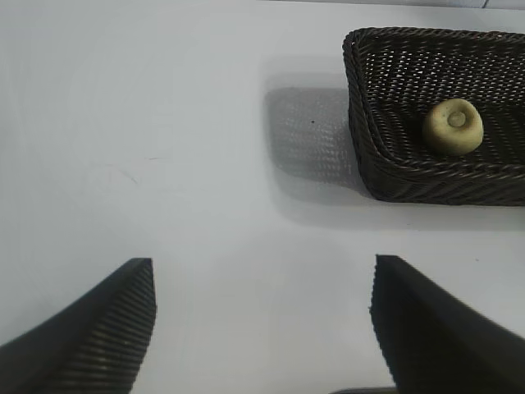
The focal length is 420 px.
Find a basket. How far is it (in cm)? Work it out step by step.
Location: (404, 70)
Endpoints: (433, 29), (433, 203)
Size in pixels = 203 - 29 = 174 px
Actual size: about 18.7 cm
Depth = focal length * actual size / size in pixels = 420 * 18.7 / 174 = 45.1 cm
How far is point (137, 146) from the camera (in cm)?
45.8
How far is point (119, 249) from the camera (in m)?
0.382
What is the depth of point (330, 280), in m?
0.383
